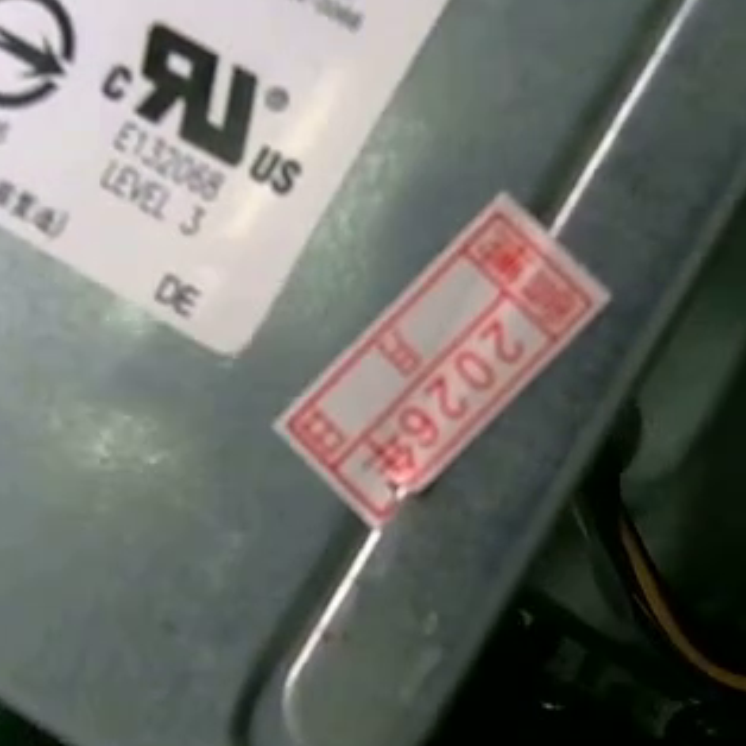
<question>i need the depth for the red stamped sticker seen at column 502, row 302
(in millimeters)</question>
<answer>The camera is 43 mm from the red stamped sticker seen at column 502, row 302.</answer>
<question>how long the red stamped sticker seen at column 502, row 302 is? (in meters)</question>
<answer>Estimated 0.015 m.</answer>
